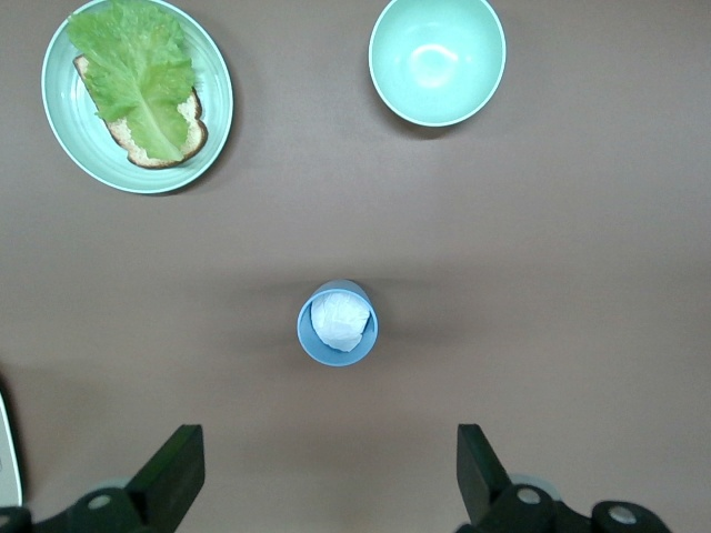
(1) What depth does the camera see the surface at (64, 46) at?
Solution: ~17.6 in
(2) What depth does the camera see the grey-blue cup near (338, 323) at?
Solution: ~18.3 in
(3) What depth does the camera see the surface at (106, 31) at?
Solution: ~17.1 in
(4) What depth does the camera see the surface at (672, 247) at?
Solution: ~20.3 in
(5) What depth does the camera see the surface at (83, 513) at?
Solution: ~3.9 in
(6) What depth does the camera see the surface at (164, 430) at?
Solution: ~21.8 in
